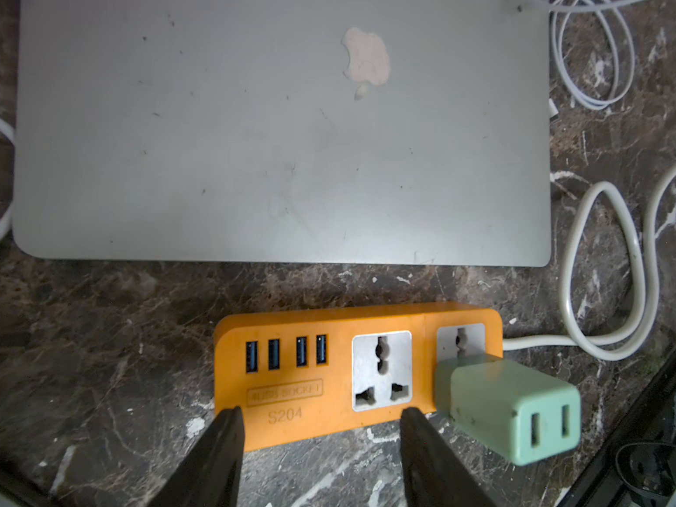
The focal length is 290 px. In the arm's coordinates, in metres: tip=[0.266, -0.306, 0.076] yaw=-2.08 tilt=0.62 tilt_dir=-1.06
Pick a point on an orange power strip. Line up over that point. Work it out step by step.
Orange power strip: at (285, 370)
Going straight down, the gripper lands at: (290, 385)
Error right in the image ≈ -0.001 m
Error up in the image ≈ 0.006 m
Image right, in the arm's axes = (cos(yaw), sin(yaw)) = (cos(-2.08), sin(-2.08)) = (-0.487, -0.873)
Image up, in the arm's axes = (-sin(yaw), cos(yaw)) = (0.873, -0.487)
Move = error right * image right + error up * image up = -0.001 * (-0.487, -0.873) + 0.006 * (0.873, -0.487) = (0.006, -0.002) m
New position = tip + move = (0.266, -0.306) + (0.006, -0.002) = (0.272, -0.308) m
Length of the move = sqrt(0.006^2 + (-0.002)^2) = 0.006 m
Lined up before moving (within 0.02 m)? 0.006 < 0.02, so yes
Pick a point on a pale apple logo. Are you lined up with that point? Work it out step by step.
Pale apple logo: at (367, 70)
Going straight down, the gripper lands at: (290, 385)
Error right in the image ≈ 0.047 m
Error up in the image ≈ 0.151 m
Image right, in the arm's axes = (cos(yaw), sin(yaw)) = (cos(-2.08), sin(-2.08)) = (-0.487, -0.873)
Image up, in the arm's axes = (-sin(yaw), cos(yaw)) = (0.873, -0.487)
Move = error right * image right + error up * image up = 0.047 * (-0.487, -0.873) + 0.151 * (0.873, -0.487) = (0.109, -0.115) m
New position = tip + move = (0.266, -0.306) + (0.109, -0.115) = (0.375, -0.421) m
Length of the move = sqrt(0.109^2 + (-0.115)^2) = 0.158 m
Lined up (within 0.02 m)? 0.158 >= 0.02, so no
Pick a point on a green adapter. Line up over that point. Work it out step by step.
Green adapter: at (512, 406)
Going straight down, the gripper lands at: (290, 385)
Error right in the image ≈ 0.077 m
Error up in the image ≈ -0.003 m
Image right, in the arm's axes = (cos(yaw), sin(yaw)) = (cos(-2.08), sin(-2.08)) = (-0.487, -0.873)
Image up, in the arm's axes = (-sin(yaw), cos(yaw)) = (0.873, -0.487)
Move = error right * image right + error up * image up = 0.077 * (-0.487, -0.873) + (-0.003) * (0.873, -0.487) = (-0.040, -0.066) m
New position = tip + move = (0.266, -0.306) + (-0.040, -0.066) = (0.226, -0.372) m
Length of the move = sqrt((-0.040)^2 + (-0.066)^2) = 0.077 m
Lined up before moving (within 0.02 m)? 0.077 >= 0.02, so no
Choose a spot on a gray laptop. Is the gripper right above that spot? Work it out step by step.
Gray laptop: at (201, 144)
Going straight down, the gripper lands at: (290, 385)
Error right in the image ≈ -0.038 m
Error up in the image ≈ 0.100 m
Image right, in the arm's axes = (cos(yaw), sin(yaw)) = (cos(-2.08), sin(-2.08)) = (-0.487, -0.873)
Image up, in the arm's axes = (-sin(yaw), cos(yaw)) = (0.873, -0.487)
Move = error right * image right + error up * image up = -0.038 * (-0.487, -0.873) + 0.100 * (0.873, -0.487) = (0.106, -0.016) m
New position = tip + move = (0.266, -0.306) + (0.106, -0.016) = (0.372, -0.322) m
Length of the move = sqrt(0.106^2 + (-0.016)^2) = 0.107 m
Lined up (within 0.02 m)? 0.107 >= 0.02, so no
